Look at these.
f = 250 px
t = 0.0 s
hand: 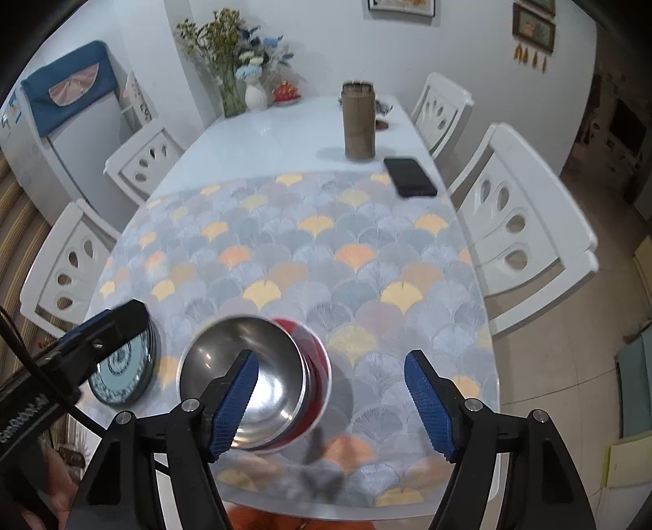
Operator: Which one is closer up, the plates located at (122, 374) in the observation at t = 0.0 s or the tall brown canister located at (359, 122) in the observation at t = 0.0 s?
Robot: The plates
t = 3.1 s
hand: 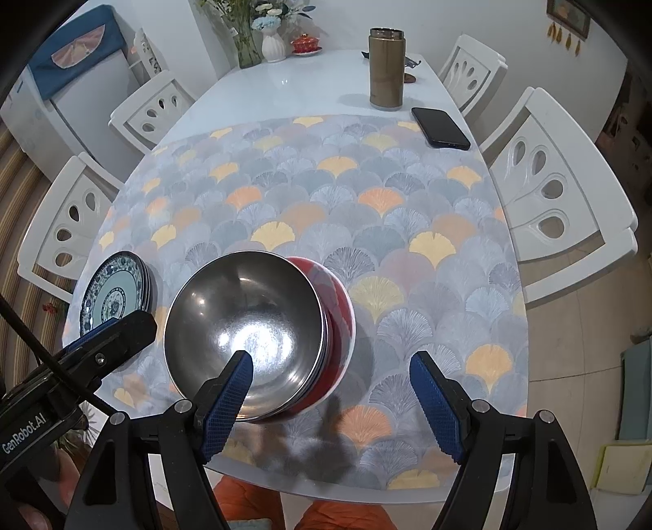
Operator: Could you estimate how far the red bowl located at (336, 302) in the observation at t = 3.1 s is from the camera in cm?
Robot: Approx. 17.5 cm
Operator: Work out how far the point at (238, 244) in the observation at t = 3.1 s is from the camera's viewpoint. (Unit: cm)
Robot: Approx. 30.1 cm
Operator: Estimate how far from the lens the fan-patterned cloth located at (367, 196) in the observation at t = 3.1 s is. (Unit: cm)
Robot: Approx. 30.8 cm
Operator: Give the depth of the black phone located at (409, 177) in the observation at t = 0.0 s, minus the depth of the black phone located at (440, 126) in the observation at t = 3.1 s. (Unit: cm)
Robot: 9.2 cm
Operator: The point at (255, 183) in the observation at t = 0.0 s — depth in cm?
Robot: Approx. 48.6 cm
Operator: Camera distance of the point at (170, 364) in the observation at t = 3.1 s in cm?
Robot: Approx. 14.6 cm
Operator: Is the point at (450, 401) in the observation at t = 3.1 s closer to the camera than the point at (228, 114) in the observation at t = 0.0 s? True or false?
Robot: True
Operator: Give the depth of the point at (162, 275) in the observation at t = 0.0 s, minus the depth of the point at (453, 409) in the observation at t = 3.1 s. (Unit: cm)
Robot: 31.4 cm
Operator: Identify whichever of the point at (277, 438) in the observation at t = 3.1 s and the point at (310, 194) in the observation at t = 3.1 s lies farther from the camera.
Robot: The point at (310, 194) in the observation at t = 3.1 s
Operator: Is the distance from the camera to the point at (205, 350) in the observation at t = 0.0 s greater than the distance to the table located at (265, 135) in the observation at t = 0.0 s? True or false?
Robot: False
